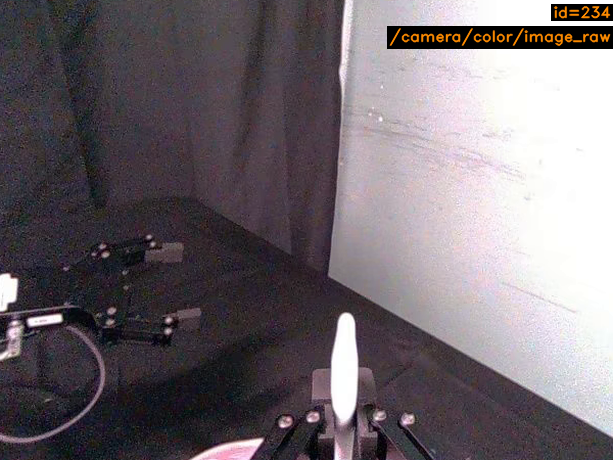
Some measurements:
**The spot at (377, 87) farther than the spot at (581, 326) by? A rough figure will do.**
roughly 6 inches

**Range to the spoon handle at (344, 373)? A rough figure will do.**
roughly 6 inches

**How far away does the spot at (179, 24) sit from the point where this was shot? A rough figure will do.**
roughly 27 inches

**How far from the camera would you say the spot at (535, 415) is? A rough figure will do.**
roughly 15 inches

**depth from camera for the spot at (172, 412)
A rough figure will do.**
roughly 14 inches

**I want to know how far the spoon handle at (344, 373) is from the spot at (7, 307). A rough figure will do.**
roughly 11 inches

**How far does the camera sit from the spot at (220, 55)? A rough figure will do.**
roughly 29 inches

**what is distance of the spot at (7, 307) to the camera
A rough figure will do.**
roughly 11 inches

